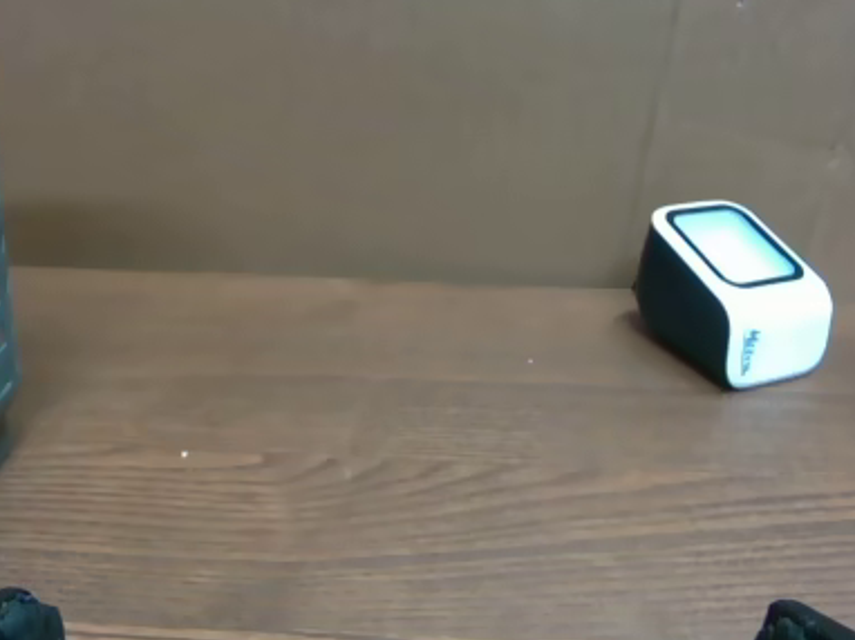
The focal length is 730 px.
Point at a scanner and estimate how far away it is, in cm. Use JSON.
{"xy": [735, 296], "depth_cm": 45.5}
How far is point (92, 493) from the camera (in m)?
0.37
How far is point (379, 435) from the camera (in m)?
0.42
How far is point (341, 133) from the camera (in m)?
0.58
